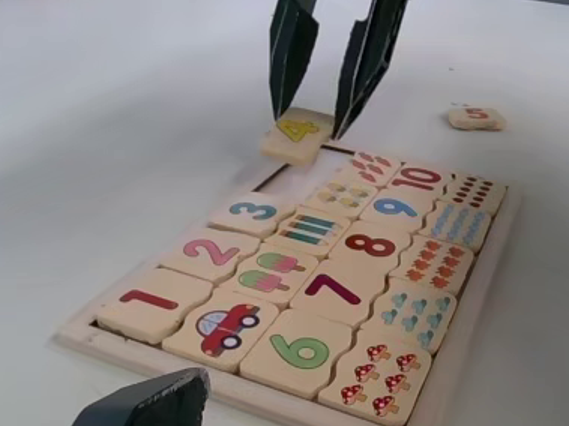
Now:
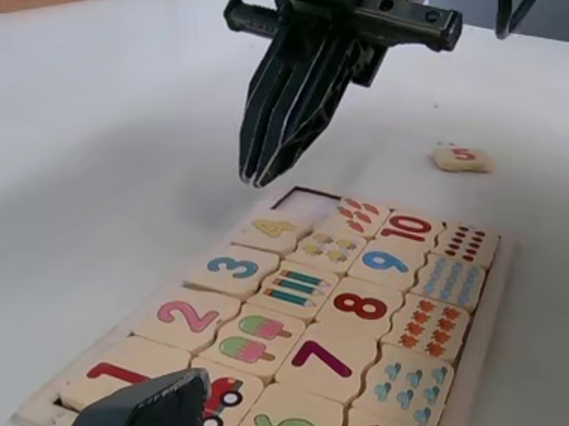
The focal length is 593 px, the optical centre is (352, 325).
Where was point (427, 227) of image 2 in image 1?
[436, 177]
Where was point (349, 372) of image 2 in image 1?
[358, 301]
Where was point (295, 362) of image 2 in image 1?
[308, 291]
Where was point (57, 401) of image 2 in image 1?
[94, 322]
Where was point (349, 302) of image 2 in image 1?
[359, 242]
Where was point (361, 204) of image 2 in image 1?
[373, 158]
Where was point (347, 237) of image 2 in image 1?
[359, 186]
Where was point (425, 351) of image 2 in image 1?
[430, 284]
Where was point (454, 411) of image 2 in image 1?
[456, 336]
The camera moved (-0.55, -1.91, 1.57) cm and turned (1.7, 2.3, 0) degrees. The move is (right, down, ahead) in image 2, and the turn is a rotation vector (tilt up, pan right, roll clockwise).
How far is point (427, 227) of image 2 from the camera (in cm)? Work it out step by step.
Match in image 1: (436, 177)
Lens distortion: small
Corrected for the turn = (436, 177) rotated by (-1.7, -2.3, 0) degrees = (411, 196)
Disparity in y = 196 - 227 = -31 px
Pixels from centre = 196 - 325 = -129 px
Depth = (focal length × move down - pixels from centre × move ahead) / disparity = (593 × (-1.91) - (-129) × 1.57) / (-31) = (-1132.63 - (-202.53)) / (-31) = -930.1 / (-31) = 30.0 cm
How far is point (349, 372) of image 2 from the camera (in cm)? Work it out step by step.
Match in image 1: (358, 301)
Lens distortion: small
Corrected for the turn = (358, 301) rotated by (-1.7, -2.3, 0) degrees = (334, 319)
Disparity in y = 319 - 372 = -53 px
Pixels from centre = 319 - 325 = -6 px
Depth = (focal length × move down - pixels from centre × move ahead) / disparity = (593 × (-1.91) - (-6) × 1.57) / (-53) = (-1132.63 - (-9.42)) / (-53) = -1123.21 / (-53) = 21.2 cm
